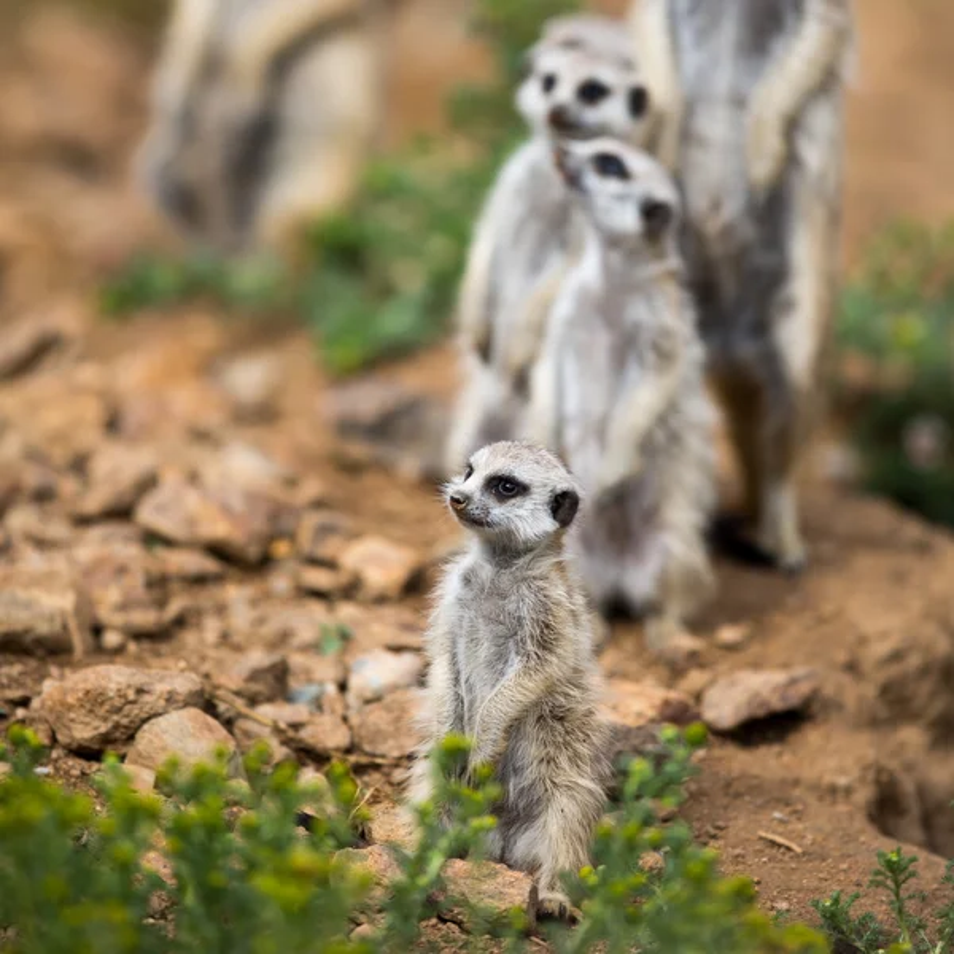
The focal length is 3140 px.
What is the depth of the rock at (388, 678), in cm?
744.5
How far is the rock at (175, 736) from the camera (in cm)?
632.0
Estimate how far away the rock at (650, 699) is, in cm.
737.5
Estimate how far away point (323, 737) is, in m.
6.937
